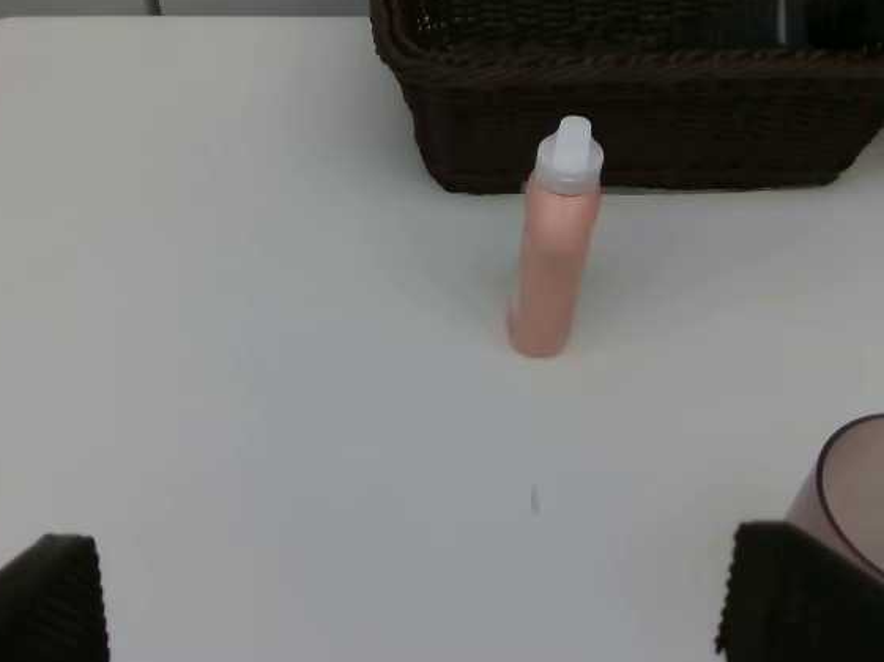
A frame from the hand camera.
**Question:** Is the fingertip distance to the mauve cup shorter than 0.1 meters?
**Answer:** Nope

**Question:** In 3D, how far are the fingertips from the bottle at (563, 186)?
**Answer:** It measures 0.291 meters.

